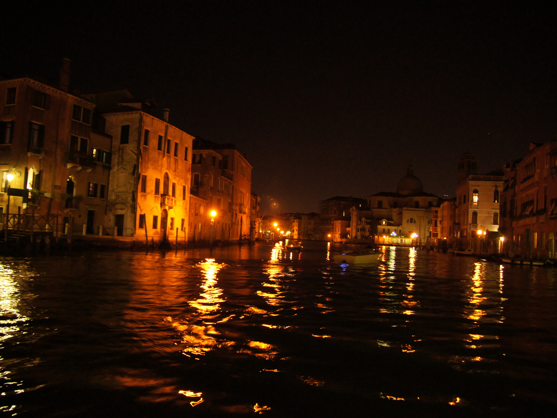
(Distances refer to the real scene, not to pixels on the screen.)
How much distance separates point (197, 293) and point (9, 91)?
22.6 meters

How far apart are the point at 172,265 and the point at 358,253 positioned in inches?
521

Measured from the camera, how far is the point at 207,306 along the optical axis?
9.14m

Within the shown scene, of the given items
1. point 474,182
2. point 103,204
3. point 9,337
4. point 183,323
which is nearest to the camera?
point 9,337

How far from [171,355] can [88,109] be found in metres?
28.6

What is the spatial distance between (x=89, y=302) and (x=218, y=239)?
140 ft

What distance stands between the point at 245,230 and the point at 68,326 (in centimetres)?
6030

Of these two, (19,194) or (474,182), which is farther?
(474,182)

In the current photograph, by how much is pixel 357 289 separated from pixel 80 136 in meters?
24.2

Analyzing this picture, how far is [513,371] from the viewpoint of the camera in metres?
5.54

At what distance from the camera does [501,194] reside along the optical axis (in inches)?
1928

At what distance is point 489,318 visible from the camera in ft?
30.0

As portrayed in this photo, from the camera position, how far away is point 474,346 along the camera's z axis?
6742mm

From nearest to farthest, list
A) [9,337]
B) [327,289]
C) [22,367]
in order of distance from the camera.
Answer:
[22,367]
[9,337]
[327,289]

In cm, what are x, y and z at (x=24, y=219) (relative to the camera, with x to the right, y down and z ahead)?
(-1354, 57, 2226)

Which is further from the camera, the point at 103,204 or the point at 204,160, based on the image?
the point at 204,160

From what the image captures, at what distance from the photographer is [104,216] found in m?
32.5

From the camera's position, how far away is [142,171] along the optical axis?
32.9 m

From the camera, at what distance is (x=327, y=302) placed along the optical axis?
10523mm

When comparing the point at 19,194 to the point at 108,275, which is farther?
the point at 19,194

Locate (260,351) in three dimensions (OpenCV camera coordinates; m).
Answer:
(-0.25, 2.01, 5.89)

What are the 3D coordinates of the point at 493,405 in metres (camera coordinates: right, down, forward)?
(2.26, 2.06, 4.41)

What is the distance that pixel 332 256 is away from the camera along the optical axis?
29212 millimetres
